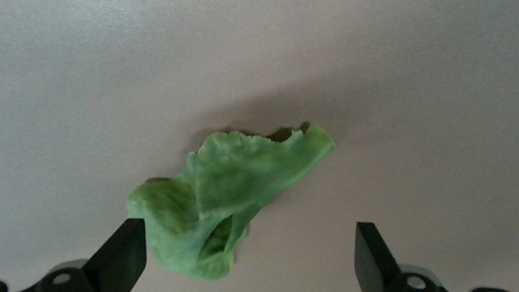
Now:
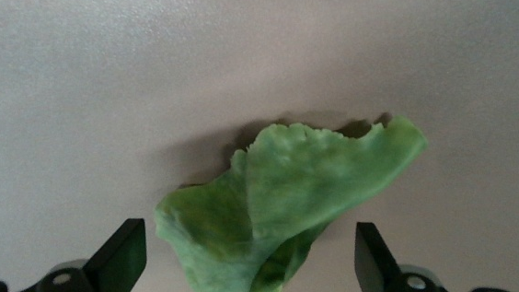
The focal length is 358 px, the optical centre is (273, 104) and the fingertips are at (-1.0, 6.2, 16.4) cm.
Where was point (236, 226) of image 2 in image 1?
[188, 210]
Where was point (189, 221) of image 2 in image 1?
[153, 208]
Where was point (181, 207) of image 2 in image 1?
[148, 197]
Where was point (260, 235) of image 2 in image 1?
[204, 217]
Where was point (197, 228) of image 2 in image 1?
[159, 214]
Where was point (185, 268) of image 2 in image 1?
[152, 247]
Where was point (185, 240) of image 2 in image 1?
[150, 224]
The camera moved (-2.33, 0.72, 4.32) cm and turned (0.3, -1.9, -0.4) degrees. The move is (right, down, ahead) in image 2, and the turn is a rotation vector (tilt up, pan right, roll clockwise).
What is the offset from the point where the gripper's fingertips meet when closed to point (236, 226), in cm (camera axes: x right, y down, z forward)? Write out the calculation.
Same point in image 1: (188, 210)
Lens distortion: small
Without the rotation = (188, 210) rotated by (-0.3, 1.9, 0.4) degrees = (200, 211)
Parallax in x = 200 - 236 = -36 px
Pixels from centre = 200 - 273 = -73 px
Depth = (focal length · move right - pixels from centre · move ahead) / parallax = (358 · (-2.33) - (-73) · 4.32) / (-36) = (-834.14 - (-315.36)) / (-36) = -518.78 / (-36) = 14.4 cm
Right of the camera = (x - centre x) · depth / focal length = (236 - 273) · 14.4 / 358 = -1.5 cm
Down from the camera = (y - centre y) · depth / focal length = (226 - 104) · 14.4 / 358 = 4.9 cm
Offset = (right, down, depth) - fingertips = (-1.5, 4.9, 14.4) - (-1.0, 6.2, 16.4) = (-0.5, -1.3, -2.0) cm
Between the fingers? maybe
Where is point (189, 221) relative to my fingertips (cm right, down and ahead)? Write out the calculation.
Same point in image 1: (153, 208)
Lens distortion: small
Without the rotation = (153, 208) rotated by (-0.3, 1.9, 0.4) degrees = (165, 208)
Parallax in x = 165 - 189 = -24 px
Pixels from centre = 165 - 273 = -108 px
Depth = (focal length · move right - pixels from centre · move ahead) / parallax = (358 · (-2.33) - (-108) · 4.32) / (-24) = (-834.14 - (-466.56)) / (-24) = -367.58 / (-24) = 15.3 cm
Right of the camera = (x - centre x) · depth / focal length = (189 - 273) · 15.3 / 358 = -3.6 cm
Down from the camera = (y - centre y) · depth / focal length = (221 - 104) · 15.3 / 358 = 5.0 cm
Offset = (right, down, depth) - fingertips = (-3.6, 5.0, 15.3) - (-1.0, 6.2, 16.4) = (-2.6, -1.2, -1.1) cm
Between the fingers? maybe
